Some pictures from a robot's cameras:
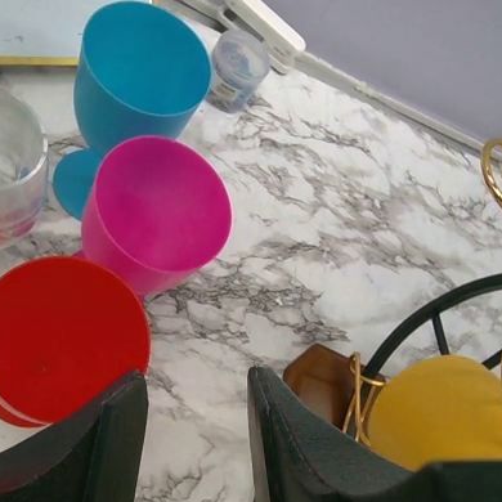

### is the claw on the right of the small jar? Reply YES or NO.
NO

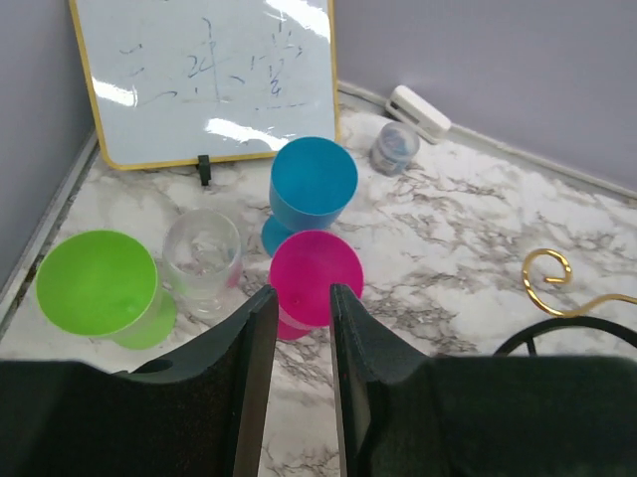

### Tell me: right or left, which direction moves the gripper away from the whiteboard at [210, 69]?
Right

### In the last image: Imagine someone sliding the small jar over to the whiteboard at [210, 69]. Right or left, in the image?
Left

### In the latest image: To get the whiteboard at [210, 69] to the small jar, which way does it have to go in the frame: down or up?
Down

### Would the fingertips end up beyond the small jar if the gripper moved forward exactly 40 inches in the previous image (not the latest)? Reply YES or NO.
YES

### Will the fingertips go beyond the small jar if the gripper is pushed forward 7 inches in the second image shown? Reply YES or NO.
NO

